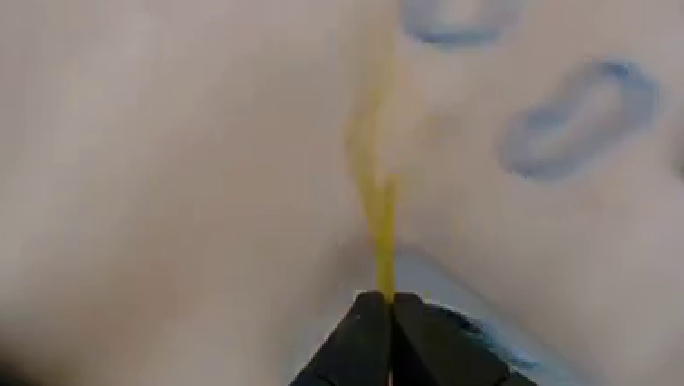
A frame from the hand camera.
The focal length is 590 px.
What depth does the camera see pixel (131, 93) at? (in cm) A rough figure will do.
30 centimeters.

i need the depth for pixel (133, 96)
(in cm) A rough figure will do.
30 centimeters.

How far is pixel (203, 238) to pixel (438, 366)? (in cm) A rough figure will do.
26 centimeters.

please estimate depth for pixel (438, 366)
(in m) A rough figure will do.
0.08 meters.

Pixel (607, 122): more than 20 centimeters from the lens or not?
Yes.

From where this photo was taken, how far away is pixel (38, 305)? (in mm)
327 millimeters.

